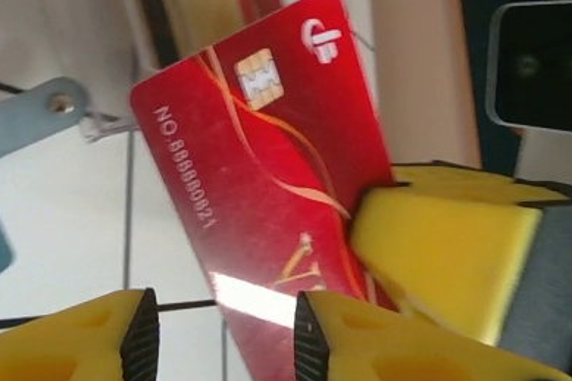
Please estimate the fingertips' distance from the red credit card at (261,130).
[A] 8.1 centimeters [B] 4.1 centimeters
[B]
